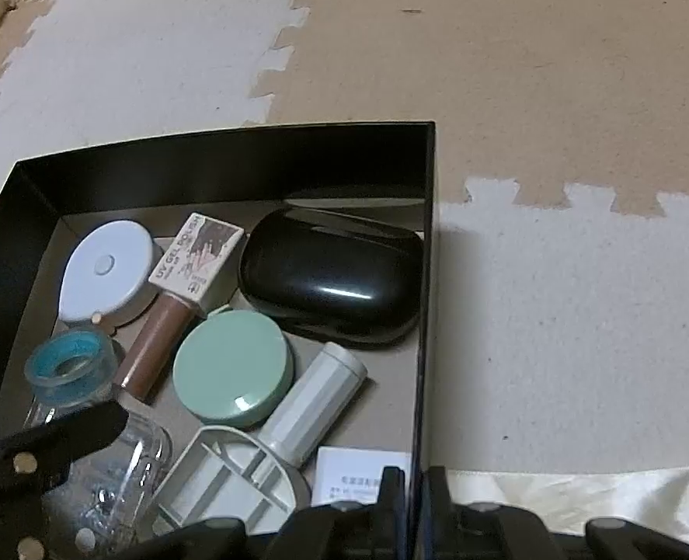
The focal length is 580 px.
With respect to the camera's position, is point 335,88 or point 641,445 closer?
point 641,445

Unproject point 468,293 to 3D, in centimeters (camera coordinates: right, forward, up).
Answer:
(5.2, 24.2, -0.5)

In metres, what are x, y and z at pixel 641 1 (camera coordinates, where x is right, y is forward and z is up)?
(0.200, 0.337, 0.204)

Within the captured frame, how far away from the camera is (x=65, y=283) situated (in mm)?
263

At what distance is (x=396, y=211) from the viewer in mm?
240

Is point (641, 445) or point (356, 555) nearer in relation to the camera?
point (356, 555)

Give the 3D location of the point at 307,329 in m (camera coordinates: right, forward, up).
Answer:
(-0.015, 0.233, -0.020)

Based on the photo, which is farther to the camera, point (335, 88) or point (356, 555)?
point (335, 88)

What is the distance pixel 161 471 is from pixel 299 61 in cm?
25.0

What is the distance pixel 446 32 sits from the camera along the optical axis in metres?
0.339

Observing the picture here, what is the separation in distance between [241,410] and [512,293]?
12.1 cm

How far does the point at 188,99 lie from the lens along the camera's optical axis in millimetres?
346

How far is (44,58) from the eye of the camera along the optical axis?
0.423 metres

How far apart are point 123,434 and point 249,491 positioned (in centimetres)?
7.0

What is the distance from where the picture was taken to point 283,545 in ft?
0.258

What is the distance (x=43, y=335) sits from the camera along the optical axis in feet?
0.863

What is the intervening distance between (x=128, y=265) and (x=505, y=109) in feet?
0.679

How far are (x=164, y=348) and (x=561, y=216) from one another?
18.8 cm

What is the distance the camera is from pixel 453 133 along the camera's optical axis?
291 mm

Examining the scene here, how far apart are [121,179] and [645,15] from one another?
34.0cm

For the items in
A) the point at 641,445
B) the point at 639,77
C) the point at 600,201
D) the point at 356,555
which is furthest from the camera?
the point at 639,77

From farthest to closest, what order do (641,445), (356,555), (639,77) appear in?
(639,77) > (641,445) > (356,555)

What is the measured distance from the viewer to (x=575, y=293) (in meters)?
0.234
